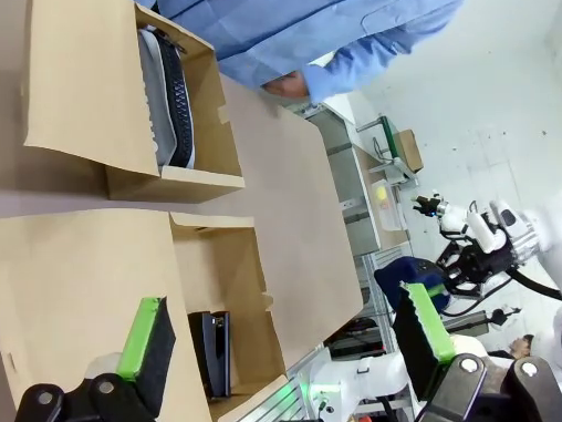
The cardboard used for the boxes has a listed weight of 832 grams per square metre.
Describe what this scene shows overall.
Two cardboard boxes with items inside sit on a brownish work surface, and a person in light blue clothing is at the far side. Black gripper fingers with green edges reach in from the bottom of the view. On the right are robotic equipment, some shelving or drawers, and a pale wall.

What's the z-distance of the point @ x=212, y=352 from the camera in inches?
The camera is 20.2 inches from the point @ x=212, y=352.

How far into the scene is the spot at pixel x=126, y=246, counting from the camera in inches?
The camera is 13.8 inches from the spot at pixel x=126, y=246.

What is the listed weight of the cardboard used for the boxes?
The cardboard is listed at 832 grams per square metre.

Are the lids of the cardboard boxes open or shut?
The lids of both cardboard boxes are open.

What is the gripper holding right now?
Nothing that can be seen.

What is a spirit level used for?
A spirit level is used to check whether a surface is perfectly horizontal or vertical.

